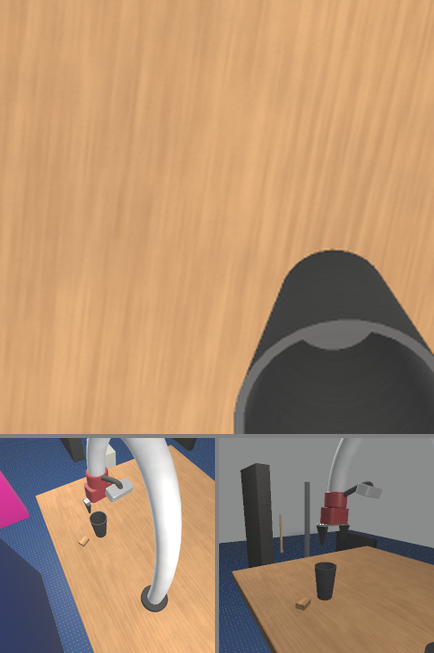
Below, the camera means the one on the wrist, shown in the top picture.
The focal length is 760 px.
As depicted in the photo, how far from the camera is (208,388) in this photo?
344 millimetres

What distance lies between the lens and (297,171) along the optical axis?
0.315 meters

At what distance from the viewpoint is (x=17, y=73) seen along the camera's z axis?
1.044 ft

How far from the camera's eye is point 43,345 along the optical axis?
347 millimetres

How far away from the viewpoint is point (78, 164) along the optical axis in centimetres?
32.5

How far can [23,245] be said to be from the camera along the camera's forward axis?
0.336m

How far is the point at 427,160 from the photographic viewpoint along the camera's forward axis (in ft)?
1.008

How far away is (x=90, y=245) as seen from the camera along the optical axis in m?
0.333

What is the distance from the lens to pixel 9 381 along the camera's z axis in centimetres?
35.3
